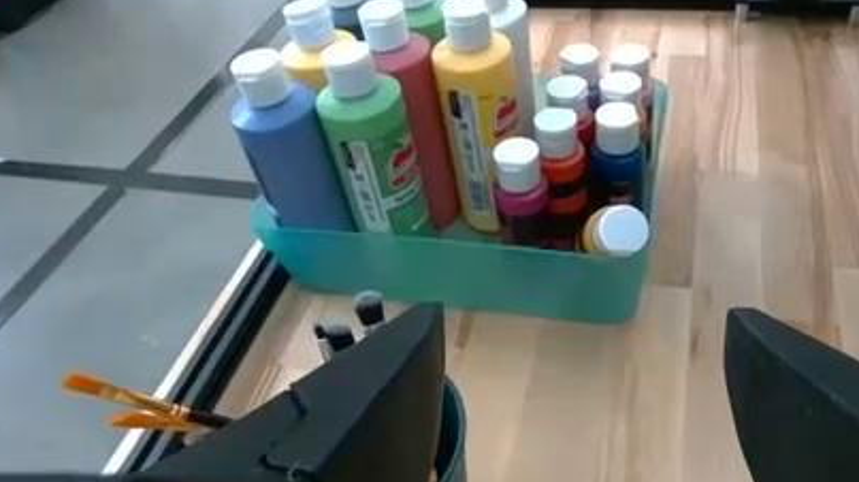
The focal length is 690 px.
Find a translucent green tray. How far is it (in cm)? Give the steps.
Pixel: (452, 267)
Endpoints: (262, 242), (643, 286)
Apparent size = sqrt((643 - 262)^2 + (286 - 242)^2) = 384 px
True size ≈ 24.2 cm
Depth = focal length * true size / apparent size = 690 * 24.2 / 384 = 43.5 cm
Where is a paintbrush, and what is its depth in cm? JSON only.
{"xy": [135, 397], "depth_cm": 24.8}
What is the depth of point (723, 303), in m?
0.43
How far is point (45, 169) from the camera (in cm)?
205.3
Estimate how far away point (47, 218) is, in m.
1.89
